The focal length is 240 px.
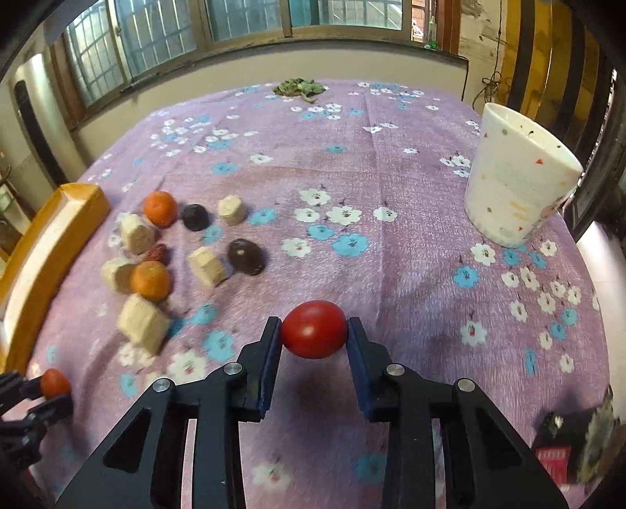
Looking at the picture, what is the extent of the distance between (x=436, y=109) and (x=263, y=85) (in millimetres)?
408

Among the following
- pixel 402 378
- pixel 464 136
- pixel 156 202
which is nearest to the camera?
pixel 402 378

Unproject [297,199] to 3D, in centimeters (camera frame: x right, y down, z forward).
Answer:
(-1.2, -5.5, 20.9)

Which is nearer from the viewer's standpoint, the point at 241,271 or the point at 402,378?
the point at 402,378

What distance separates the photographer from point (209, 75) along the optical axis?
2.953 feet

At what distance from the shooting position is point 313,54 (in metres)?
0.823

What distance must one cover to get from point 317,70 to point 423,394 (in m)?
1.270

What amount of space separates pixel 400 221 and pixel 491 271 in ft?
0.291

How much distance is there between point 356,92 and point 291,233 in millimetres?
416

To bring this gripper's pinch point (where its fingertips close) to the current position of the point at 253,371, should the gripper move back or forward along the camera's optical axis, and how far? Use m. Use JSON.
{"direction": "back", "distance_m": 0.052}

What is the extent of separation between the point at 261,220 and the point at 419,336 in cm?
14.8

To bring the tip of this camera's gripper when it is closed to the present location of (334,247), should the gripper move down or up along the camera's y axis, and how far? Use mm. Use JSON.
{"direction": "up", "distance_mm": 46}

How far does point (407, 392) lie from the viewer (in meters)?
0.064

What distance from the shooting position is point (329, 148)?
25.5 cm

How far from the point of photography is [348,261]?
0.548ft

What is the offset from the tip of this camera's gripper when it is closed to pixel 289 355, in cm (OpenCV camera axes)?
(-1.4, 1.8, 0.3)

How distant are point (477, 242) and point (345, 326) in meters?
0.144

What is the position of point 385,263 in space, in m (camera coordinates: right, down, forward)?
(0.053, 0.002, 0.164)

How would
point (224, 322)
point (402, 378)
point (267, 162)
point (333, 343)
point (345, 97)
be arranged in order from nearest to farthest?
point (402, 378), point (333, 343), point (224, 322), point (267, 162), point (345, 97)

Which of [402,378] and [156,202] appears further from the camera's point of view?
[156,202]

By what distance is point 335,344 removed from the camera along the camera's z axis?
10.6 centimetres

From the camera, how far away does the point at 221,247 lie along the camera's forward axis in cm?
18.2

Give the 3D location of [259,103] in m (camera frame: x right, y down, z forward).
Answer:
(-0.103, -0.315, 0.397)

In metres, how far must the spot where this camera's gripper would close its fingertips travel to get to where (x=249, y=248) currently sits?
0.068

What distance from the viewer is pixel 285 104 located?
0.373 m

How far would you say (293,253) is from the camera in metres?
0.175

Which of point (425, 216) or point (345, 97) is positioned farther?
point (345, 97)
